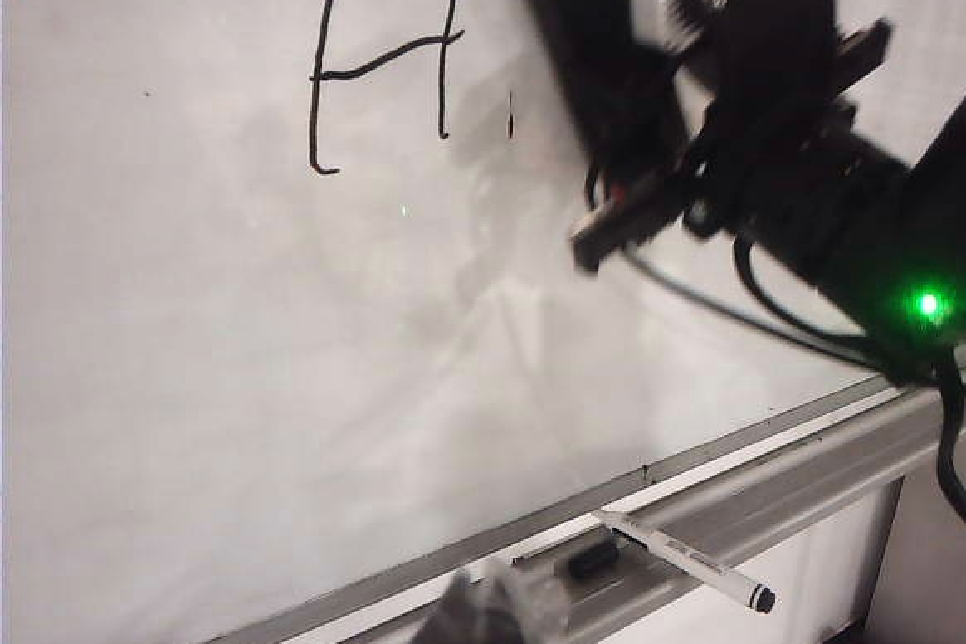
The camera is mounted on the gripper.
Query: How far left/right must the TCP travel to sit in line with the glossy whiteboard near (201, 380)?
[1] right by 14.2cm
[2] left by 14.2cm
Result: [2] left by 14.2cm
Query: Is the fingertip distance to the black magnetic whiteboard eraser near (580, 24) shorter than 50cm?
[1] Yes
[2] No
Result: [1] Yes
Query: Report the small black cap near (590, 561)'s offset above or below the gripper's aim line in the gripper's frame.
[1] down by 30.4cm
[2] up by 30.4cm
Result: [1] down by 30.4cm
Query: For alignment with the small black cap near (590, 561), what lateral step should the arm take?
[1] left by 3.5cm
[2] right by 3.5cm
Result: [2] right by 3.5cm
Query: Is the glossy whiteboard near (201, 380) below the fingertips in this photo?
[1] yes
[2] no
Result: [2] no
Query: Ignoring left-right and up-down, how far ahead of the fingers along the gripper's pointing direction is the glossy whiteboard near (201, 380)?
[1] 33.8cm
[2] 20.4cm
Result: [2] 20.4cm
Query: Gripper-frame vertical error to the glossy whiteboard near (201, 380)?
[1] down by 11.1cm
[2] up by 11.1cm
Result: [1] down by 11.1cm
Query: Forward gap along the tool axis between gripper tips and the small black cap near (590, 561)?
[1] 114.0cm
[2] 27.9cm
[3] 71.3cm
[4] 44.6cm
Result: [2] 27.9cm
